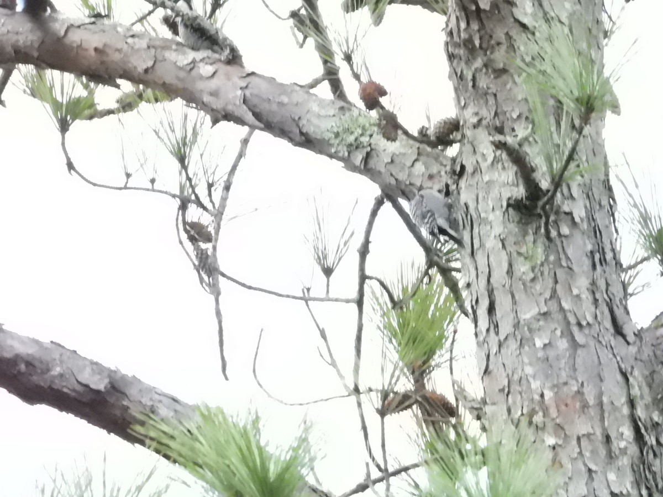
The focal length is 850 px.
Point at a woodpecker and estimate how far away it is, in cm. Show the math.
Pixel: (435, 215)
Edge pixels: (415, 195), (464, 246)
Span in pixels = √((464 - 415)² + (246 - 195)²) = 71 px
Actual span ≈ 15.2 cm
Distance from the camera = focal length · actual span / span in pixels = 850 · 15.2 / 71 = 182.0 cm
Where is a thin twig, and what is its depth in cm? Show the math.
Pixel: (360, 322)
Edge pixels: (378, 195), (378, 470)
Span in pixels = 470 - 195 = 275 px
Actual span ≈ 69.7 cm
Distance from the camera = focal length · actual span / span in pixels = 850 · 69.7 / 275 = 215.4 cm
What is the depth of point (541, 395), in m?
1.69
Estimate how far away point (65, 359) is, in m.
2.16
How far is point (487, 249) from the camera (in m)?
1.78
